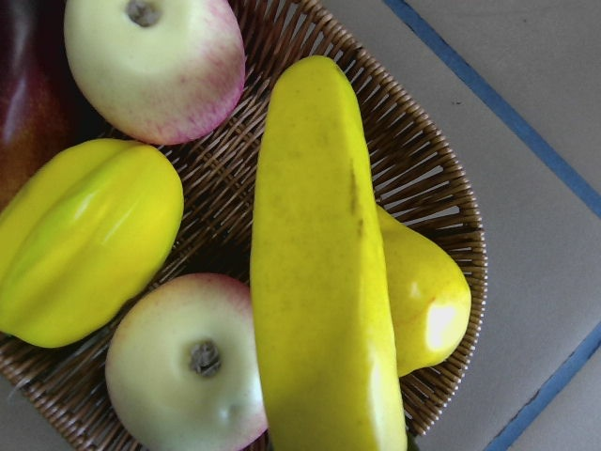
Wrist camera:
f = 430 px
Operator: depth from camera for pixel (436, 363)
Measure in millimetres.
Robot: 180 millimetres
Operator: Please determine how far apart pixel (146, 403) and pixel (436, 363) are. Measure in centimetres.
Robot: 11.7 centimetres
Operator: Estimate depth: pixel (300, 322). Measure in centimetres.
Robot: 11.7 centimetres
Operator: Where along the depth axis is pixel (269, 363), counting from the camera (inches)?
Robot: 4.7 inches
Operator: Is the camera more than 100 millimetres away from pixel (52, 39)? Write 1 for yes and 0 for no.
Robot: 1
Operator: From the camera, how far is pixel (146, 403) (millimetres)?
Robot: 168 millimetres
